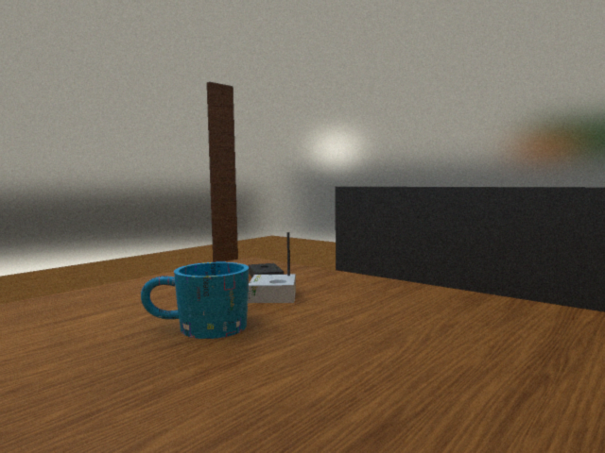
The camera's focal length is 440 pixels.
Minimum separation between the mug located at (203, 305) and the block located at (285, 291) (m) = 0.060
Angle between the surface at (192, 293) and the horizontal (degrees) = 87
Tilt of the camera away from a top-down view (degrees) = 84
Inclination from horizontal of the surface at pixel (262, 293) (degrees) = 90
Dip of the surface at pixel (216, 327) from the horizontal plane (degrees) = 85
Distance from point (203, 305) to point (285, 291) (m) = 0.154
